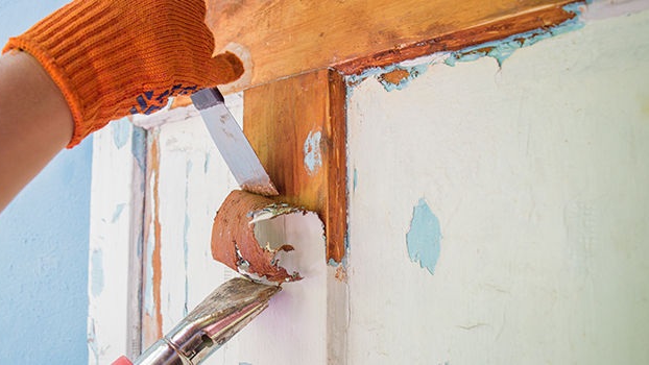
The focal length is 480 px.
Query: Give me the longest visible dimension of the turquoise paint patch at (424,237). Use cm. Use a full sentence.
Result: At full length, the turquoise paint patch at (424,237) measures close to 5.2 cm.
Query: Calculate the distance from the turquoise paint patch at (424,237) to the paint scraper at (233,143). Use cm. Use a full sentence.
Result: The paint scraper at (233,143) lies at a distance from the turquoise paint patch at (424,237) of about 15.6 cm.
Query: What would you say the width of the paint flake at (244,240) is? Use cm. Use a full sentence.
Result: The real-world width of the paint flake at (244,240) is close to 7.0 cm.
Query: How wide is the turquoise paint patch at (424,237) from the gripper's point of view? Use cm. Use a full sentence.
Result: For the turquoise paint patch at (424,237), the width is 2.5 cm.
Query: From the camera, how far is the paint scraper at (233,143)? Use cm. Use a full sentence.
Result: In this image, the depth of the paint scraper at (233,143) is roughly 36.3 cm.
